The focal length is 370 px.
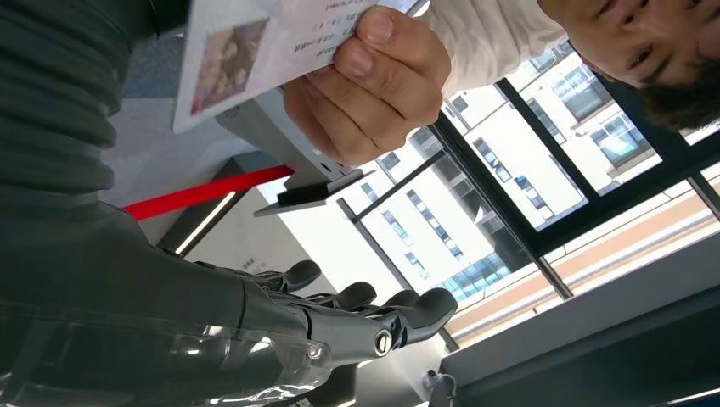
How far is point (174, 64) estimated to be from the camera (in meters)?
1.700
